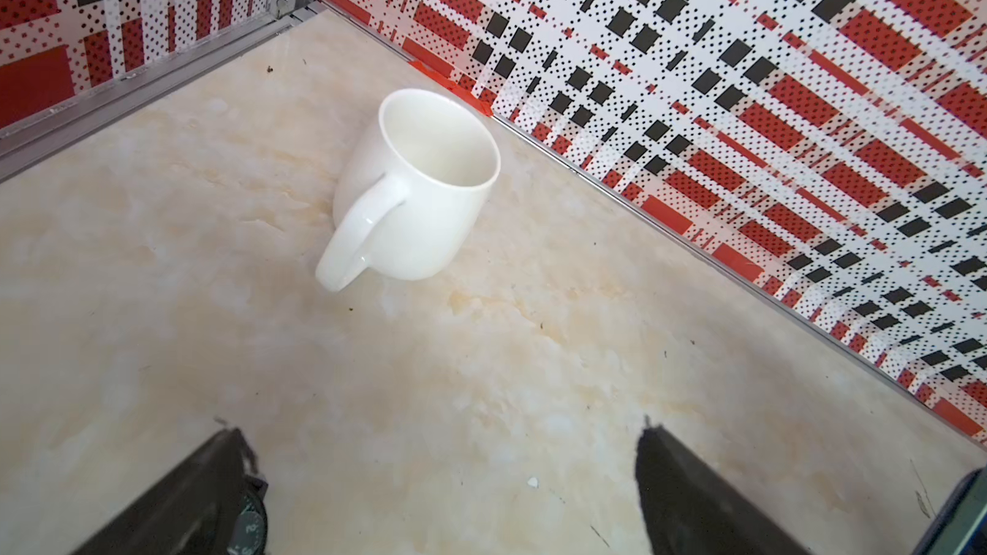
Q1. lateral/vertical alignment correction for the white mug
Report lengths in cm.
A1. 1 cm to the left, then 1 cm up

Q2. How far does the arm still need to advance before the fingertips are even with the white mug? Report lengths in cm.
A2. around 14 cm

